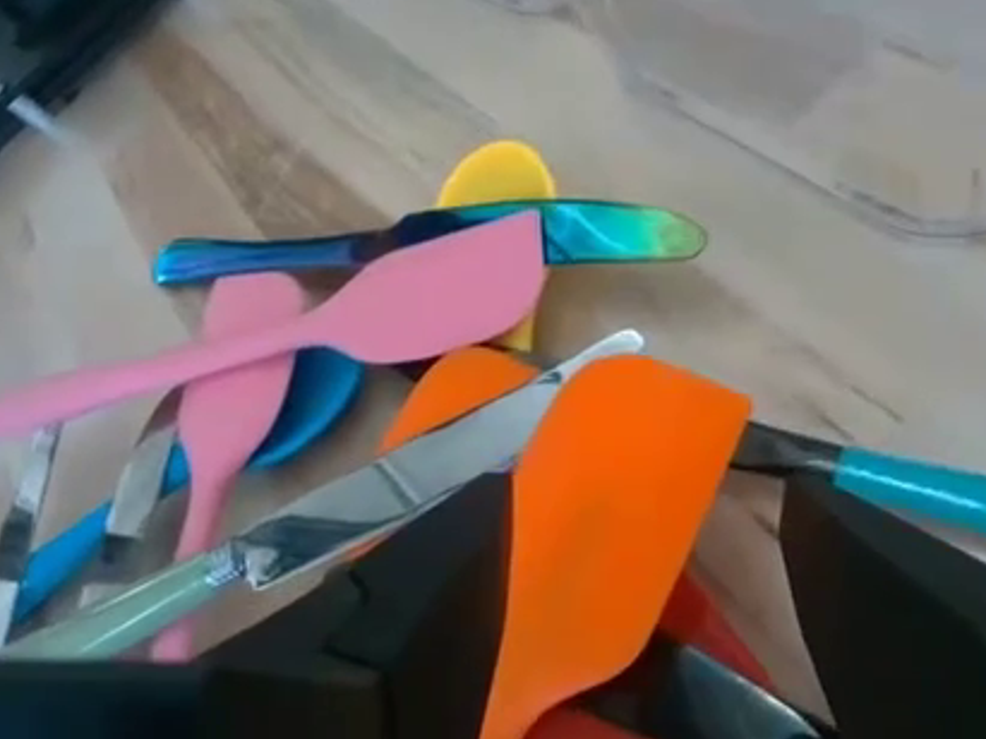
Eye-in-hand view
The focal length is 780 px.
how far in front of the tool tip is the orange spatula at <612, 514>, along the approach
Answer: 3.1 centimeters.
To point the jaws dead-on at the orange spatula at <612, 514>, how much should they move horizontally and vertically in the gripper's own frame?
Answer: Left 0.4 centimeters, down 2.0 centimeters.
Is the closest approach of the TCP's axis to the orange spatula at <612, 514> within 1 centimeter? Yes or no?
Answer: No.
